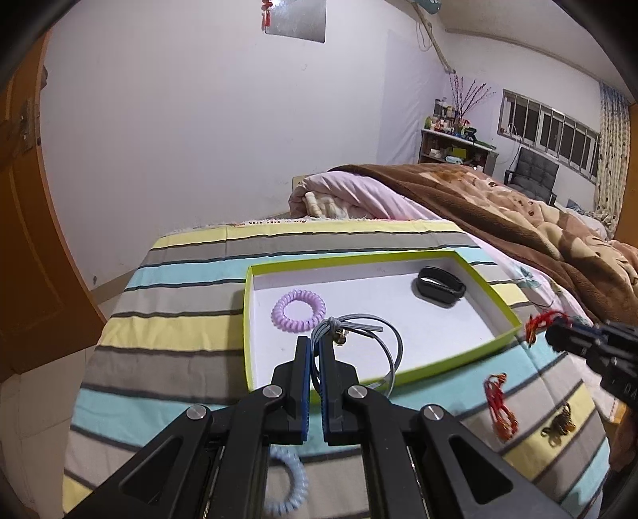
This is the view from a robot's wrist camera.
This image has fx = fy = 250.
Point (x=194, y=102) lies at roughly 79.6 cm from the camera.
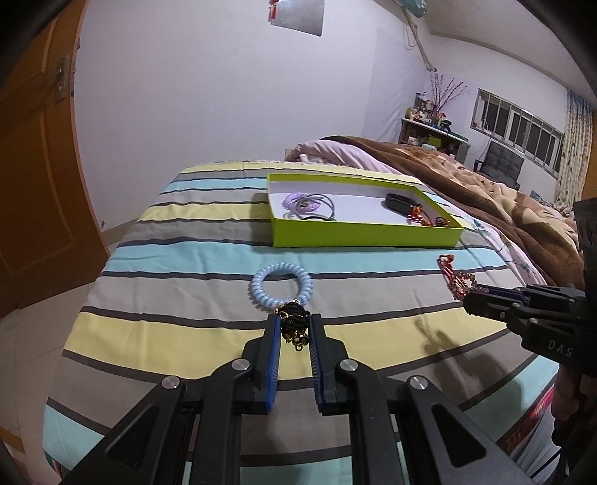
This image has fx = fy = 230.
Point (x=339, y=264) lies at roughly 23.7 cm from the camera.
